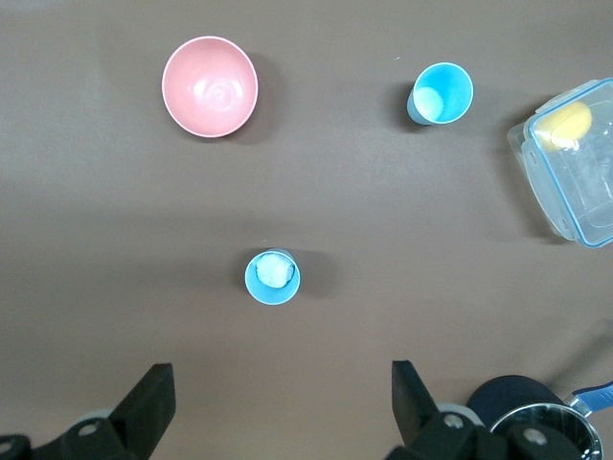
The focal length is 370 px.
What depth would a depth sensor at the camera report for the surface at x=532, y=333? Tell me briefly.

That's 0.592 m.

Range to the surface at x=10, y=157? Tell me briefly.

That's 0.583 m.

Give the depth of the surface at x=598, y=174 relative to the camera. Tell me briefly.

It's about 0.508 m away.

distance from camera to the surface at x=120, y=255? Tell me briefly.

Looks like 0.599 m.

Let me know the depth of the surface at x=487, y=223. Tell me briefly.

Looks like 0.570 m.

